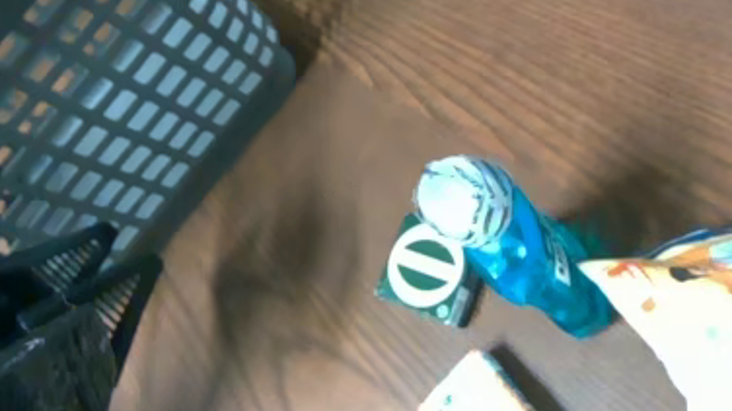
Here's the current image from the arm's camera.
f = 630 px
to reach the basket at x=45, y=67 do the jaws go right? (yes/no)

no

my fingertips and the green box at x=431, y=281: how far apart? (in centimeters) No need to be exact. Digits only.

34

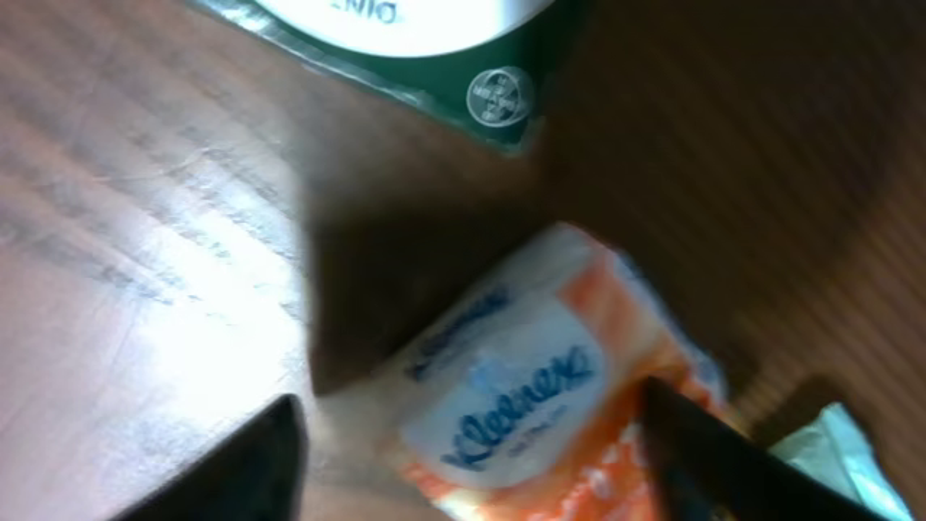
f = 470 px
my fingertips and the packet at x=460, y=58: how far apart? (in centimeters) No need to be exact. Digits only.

7

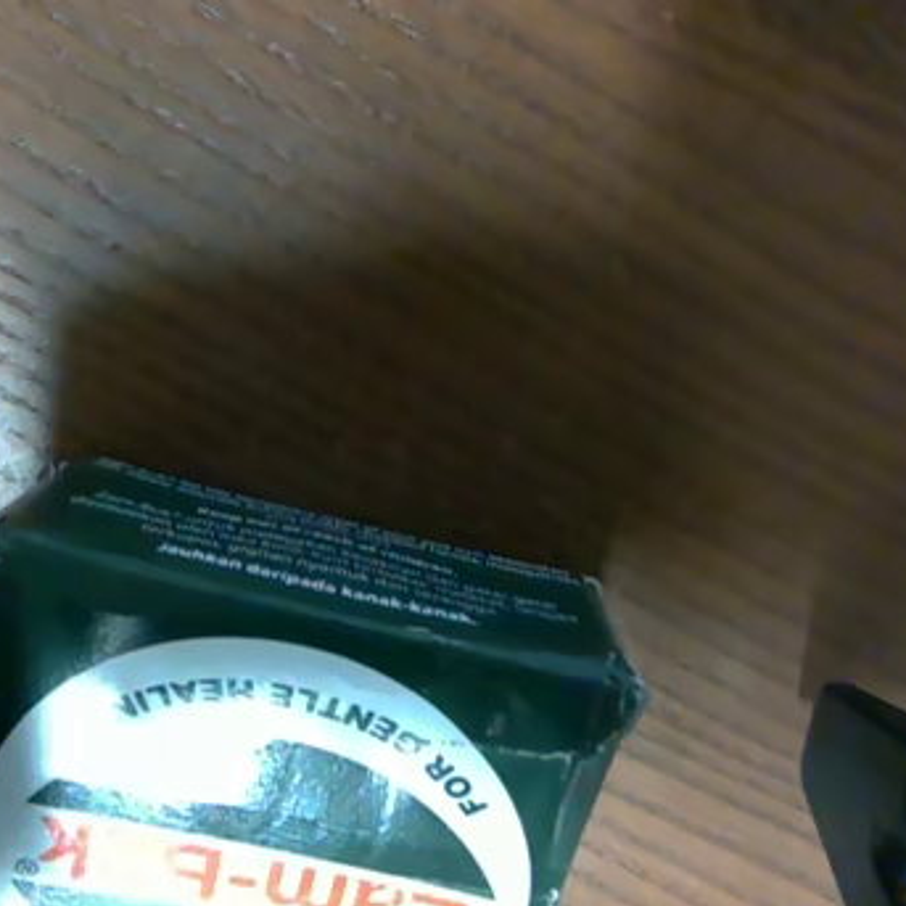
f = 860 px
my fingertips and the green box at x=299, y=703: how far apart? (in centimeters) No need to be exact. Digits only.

2

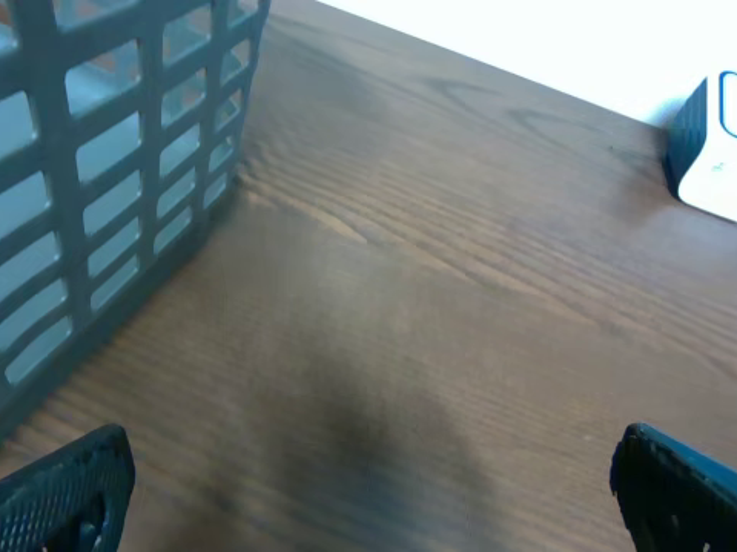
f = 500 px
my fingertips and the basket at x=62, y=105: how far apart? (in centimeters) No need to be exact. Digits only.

11

